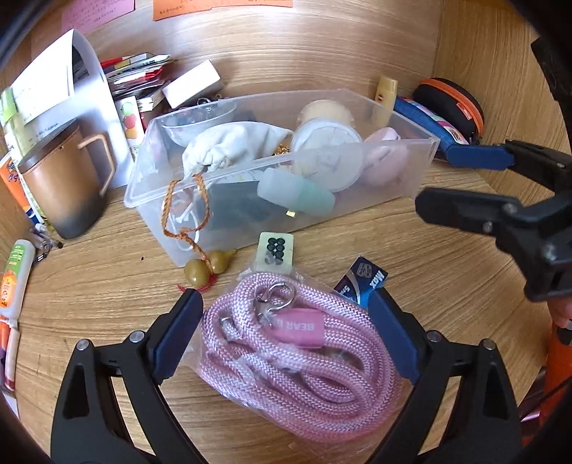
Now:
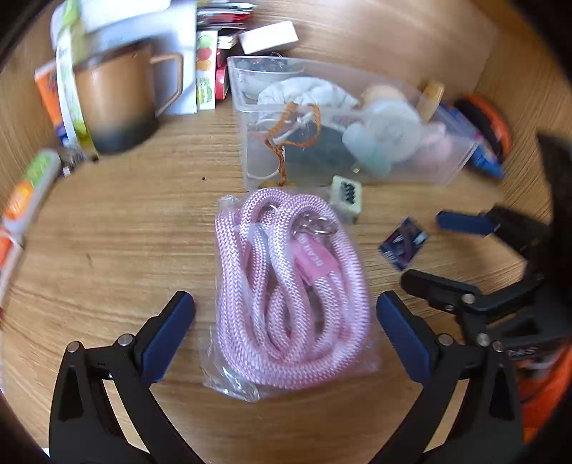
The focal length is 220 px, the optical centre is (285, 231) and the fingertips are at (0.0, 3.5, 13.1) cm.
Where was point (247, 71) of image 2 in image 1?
[175, 127]
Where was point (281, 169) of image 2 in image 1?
[196, 249]
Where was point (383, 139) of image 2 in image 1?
[313, 172]
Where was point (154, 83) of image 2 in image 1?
[92, 163]
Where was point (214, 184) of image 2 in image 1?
[151, 264]
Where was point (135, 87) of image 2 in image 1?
[72, 175]
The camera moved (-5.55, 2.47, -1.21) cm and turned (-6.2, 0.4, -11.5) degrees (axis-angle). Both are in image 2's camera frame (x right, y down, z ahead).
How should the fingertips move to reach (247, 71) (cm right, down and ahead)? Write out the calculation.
In image 1: (175, 127)
Lens distortion: too large to triangulate
Depth by eye ~ 20.9 cm
Right of the camera ~ -4.6 cm
Down from the camera ~ -19.1 cm
Offset = (right, down, depth) - fingertips = (-4.6, -19.1, 20.9) - (0.0, 3.5, 13.1) = (-4.6, -22.6, 7.8) cm
Between the fingers? no
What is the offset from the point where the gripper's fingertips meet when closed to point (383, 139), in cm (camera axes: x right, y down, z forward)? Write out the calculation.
In image 1: (313, 172)
Lens distortion: too large to triangulate
Depth by eye ~ 14.8 cm
Right of the camera ~ 7.6 cm
Down from the camera ~ -7.2 cm
Offset = (right, down, depth) - fingertips = (7.6, -7.2, 14.8) - (0.0, 3.5, 13.1) = (7.6, -10.7, 1.7) cm
Between the fingers? no
